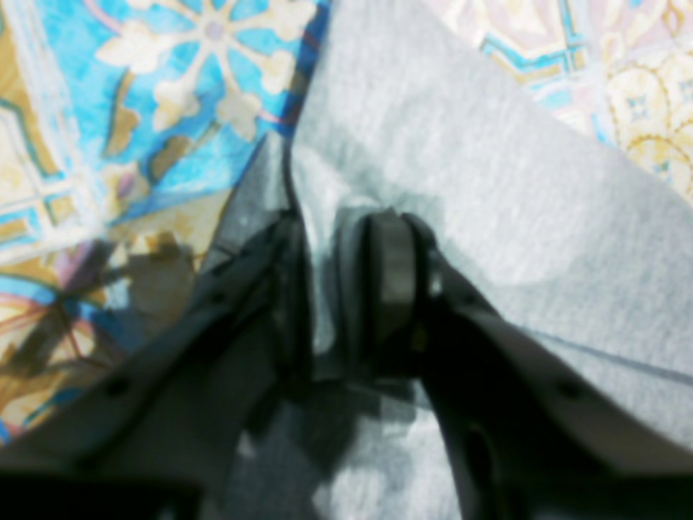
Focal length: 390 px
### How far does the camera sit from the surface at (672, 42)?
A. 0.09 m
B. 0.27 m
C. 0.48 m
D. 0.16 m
D

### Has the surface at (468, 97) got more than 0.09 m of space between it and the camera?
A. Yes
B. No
A

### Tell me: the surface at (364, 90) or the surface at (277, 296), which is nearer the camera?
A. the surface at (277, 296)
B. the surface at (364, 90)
A

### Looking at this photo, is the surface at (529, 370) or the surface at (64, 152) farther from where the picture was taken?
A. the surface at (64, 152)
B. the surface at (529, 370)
A

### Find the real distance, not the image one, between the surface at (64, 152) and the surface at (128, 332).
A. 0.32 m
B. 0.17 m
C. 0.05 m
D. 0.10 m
C

